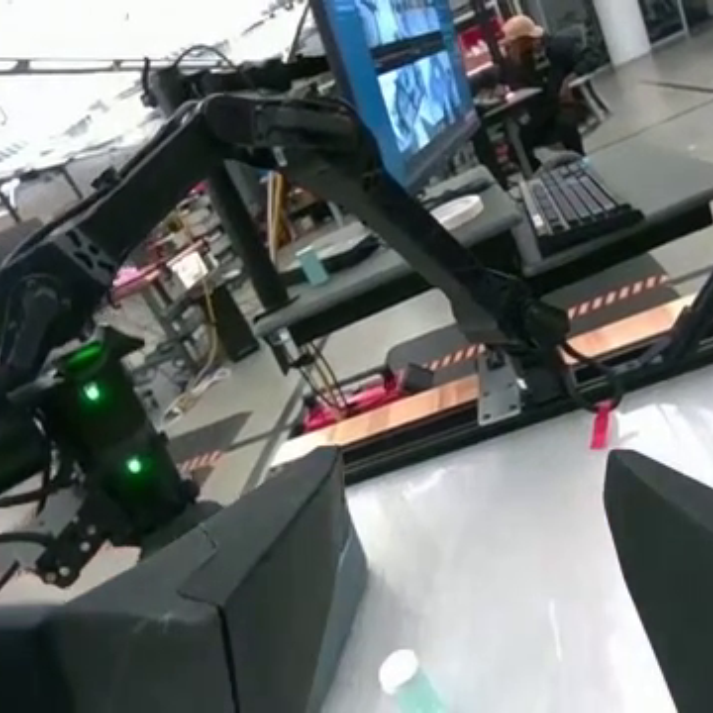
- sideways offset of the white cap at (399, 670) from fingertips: Left by 2.4 cm.
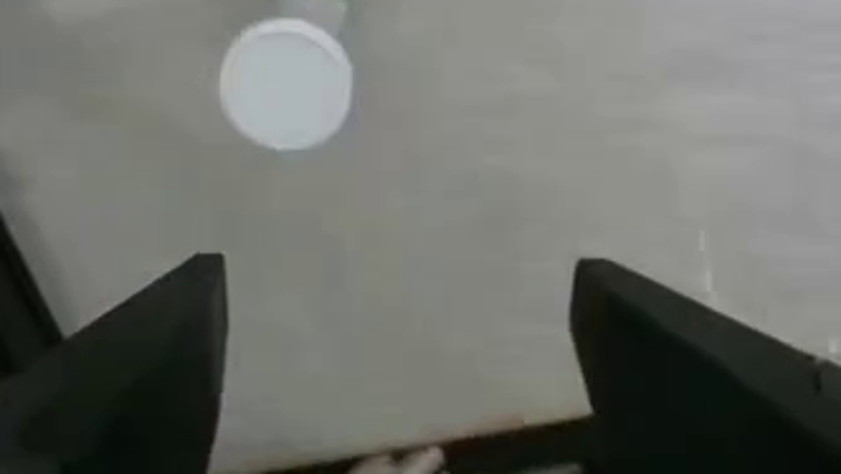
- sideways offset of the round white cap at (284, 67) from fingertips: Left by 1.9 cm.
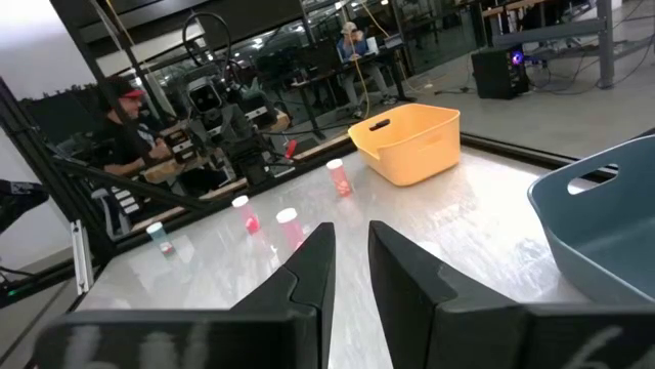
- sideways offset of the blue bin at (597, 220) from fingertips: Right by 23.0 cm.
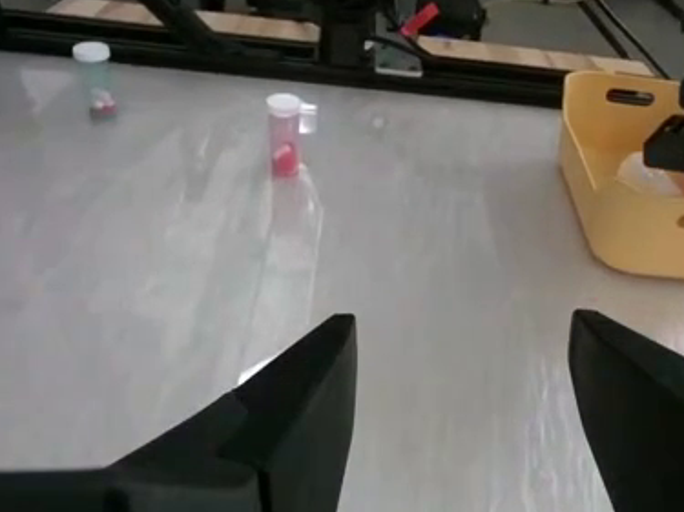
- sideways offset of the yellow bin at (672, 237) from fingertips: Right by 16.0 cm.
